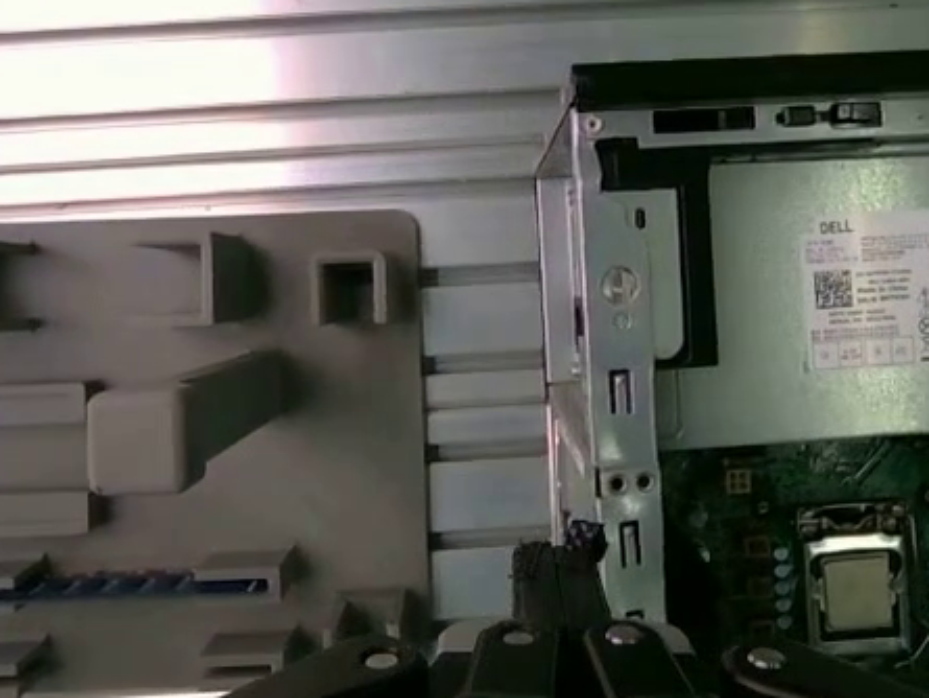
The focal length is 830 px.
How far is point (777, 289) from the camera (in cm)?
22.1
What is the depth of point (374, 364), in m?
0.369
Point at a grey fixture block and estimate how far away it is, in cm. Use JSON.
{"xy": [155, 437], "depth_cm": 22.8}
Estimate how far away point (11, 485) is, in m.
0.361
